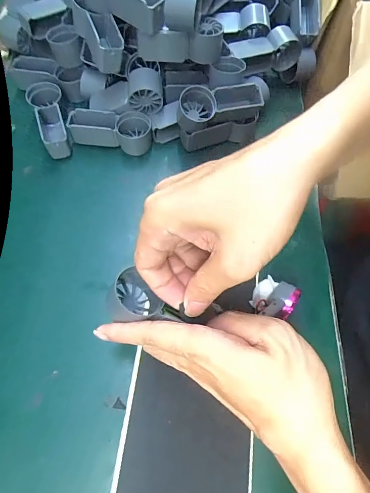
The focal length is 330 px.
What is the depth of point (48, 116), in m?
0.377
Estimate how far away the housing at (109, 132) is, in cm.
39.2
